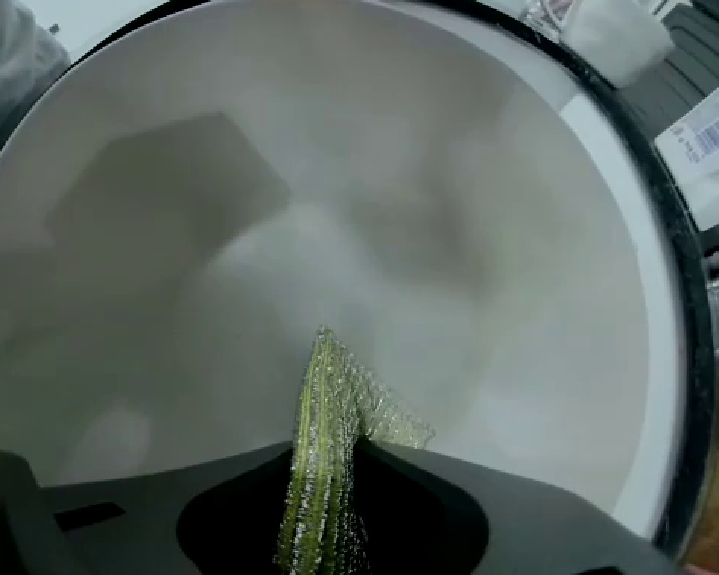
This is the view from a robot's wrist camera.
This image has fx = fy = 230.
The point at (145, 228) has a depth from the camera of 10.8 centimetres.
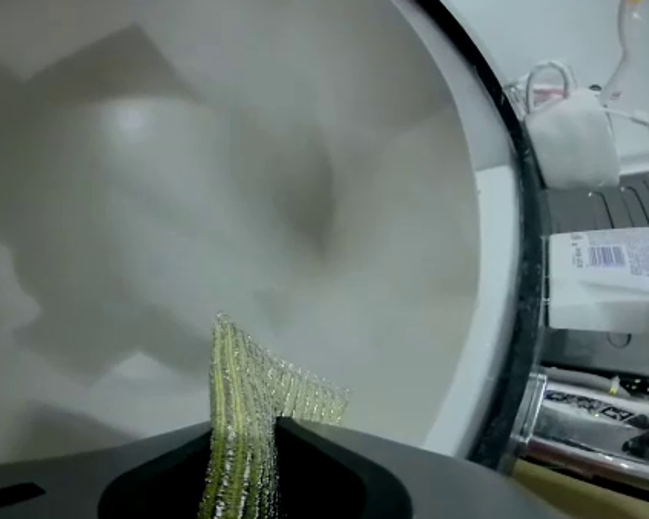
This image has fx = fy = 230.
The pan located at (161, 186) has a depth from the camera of 9.9 centimetres.
